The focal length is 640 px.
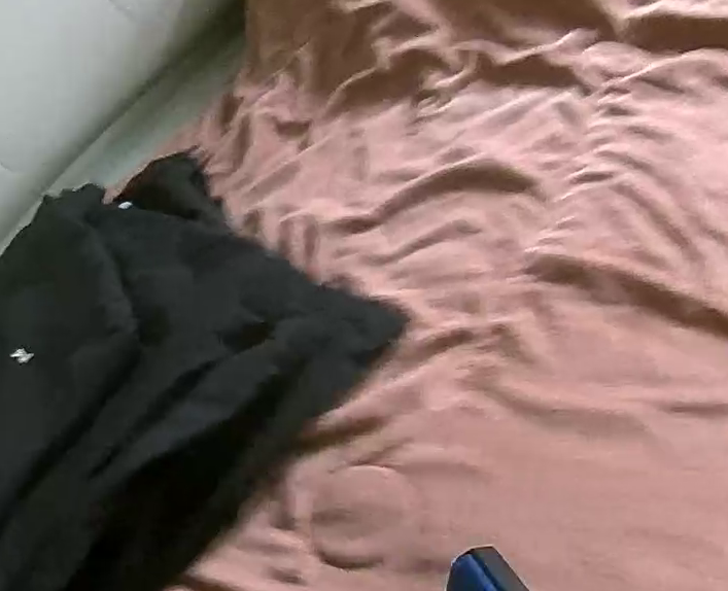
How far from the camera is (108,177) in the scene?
0.67 metres

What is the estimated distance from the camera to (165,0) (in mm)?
712

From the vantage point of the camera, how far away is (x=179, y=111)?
2.354 ft

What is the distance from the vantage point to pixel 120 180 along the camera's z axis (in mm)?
665
